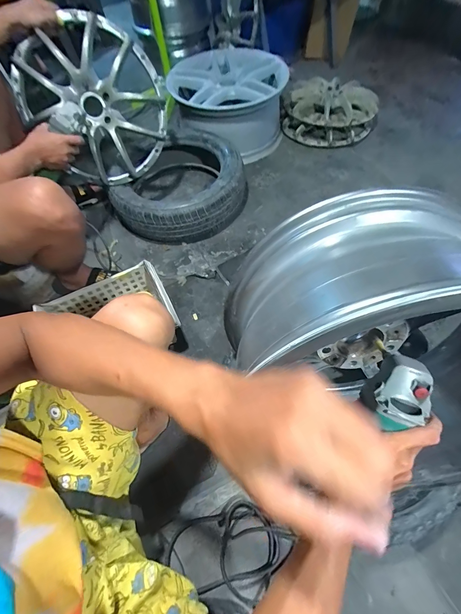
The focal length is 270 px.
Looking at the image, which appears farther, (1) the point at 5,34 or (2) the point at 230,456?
(1) the point at 5,34

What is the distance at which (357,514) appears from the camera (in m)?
0.15

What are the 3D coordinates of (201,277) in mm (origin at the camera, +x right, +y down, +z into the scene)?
(-99, -103, 947)

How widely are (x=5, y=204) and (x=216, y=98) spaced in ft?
3.11

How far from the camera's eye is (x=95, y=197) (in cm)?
116.9

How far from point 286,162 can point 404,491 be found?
4.050ft

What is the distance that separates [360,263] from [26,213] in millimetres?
582

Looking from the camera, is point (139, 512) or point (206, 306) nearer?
point (139, 512)

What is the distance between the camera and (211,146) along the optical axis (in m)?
1.12

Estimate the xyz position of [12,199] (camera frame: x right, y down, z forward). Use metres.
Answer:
(-0.403, -0.199, 0.506)

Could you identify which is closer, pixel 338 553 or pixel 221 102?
pixel 338 553

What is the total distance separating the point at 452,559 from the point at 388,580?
14.2cm

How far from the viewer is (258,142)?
49.57 inches

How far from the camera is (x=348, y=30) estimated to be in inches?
62.01

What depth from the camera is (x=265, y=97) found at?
1104mm

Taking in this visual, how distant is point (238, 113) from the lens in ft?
3.75

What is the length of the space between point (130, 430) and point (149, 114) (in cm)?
178.3

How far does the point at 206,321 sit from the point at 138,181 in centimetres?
75.0

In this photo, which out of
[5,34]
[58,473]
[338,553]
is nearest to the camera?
[338,553]

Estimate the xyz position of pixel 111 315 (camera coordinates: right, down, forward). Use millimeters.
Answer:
(-152, 11, 350)

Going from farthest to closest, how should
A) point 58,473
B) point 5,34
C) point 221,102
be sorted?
point 221,102
point 5,34
point 58,473

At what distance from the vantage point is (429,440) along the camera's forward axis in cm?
32.4

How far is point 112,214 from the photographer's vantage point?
3.703ft
